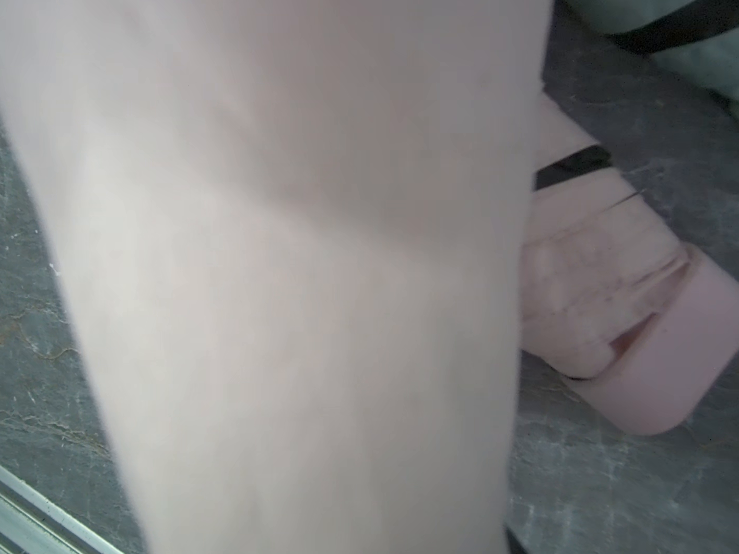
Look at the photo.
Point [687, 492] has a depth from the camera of 5.8 inches.
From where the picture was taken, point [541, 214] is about 4.0 inches away.
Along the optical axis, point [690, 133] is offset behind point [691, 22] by 1.0 inches.
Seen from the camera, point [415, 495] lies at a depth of 3.3 inches.
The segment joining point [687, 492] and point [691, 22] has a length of 5.8 inches.
